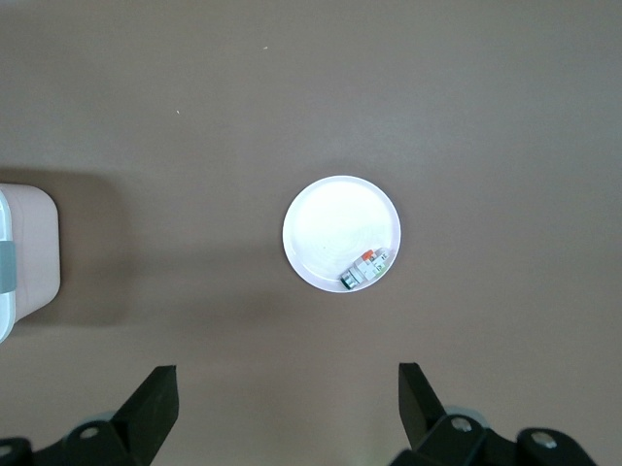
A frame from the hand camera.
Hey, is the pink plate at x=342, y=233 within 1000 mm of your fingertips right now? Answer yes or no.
yes
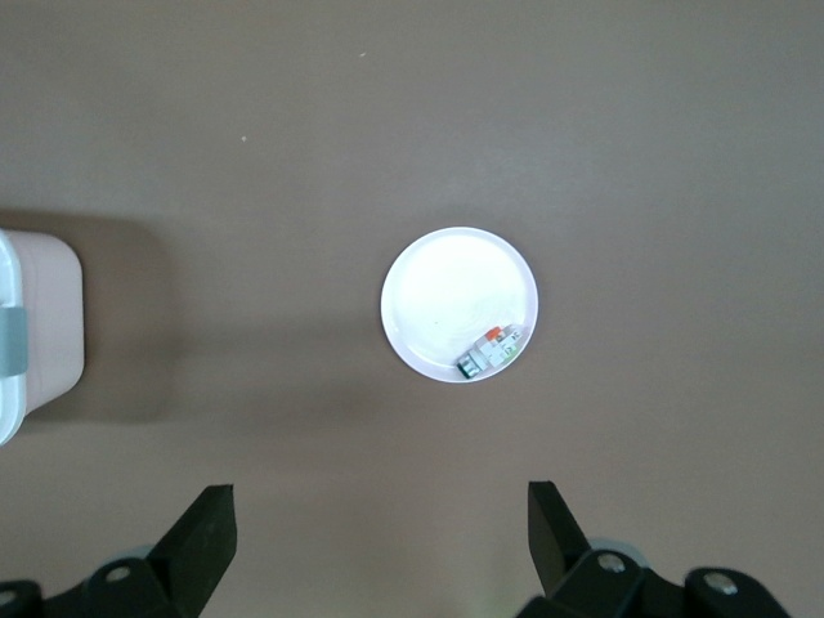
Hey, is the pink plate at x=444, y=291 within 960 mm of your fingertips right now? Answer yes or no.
yes
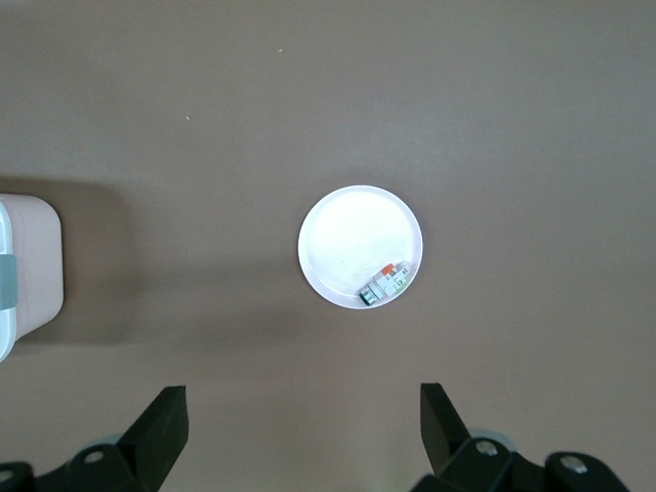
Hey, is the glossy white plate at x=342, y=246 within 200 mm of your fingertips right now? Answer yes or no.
no
